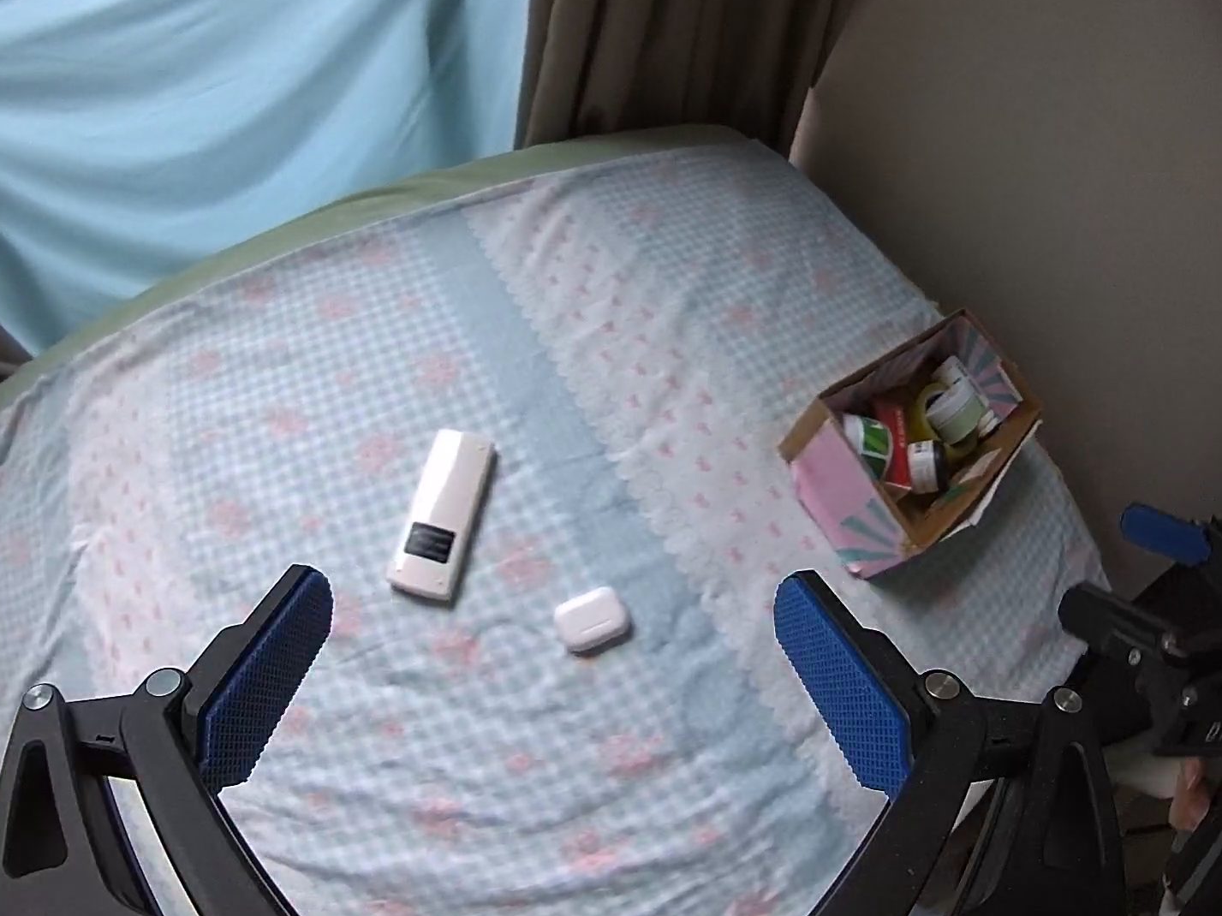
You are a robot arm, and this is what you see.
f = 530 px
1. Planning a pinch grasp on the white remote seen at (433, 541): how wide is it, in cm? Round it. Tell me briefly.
Something like 6 centimetres.
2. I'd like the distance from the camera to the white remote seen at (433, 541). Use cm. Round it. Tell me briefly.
43 centimetres.
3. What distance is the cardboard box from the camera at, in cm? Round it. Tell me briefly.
41 centimetres or so.
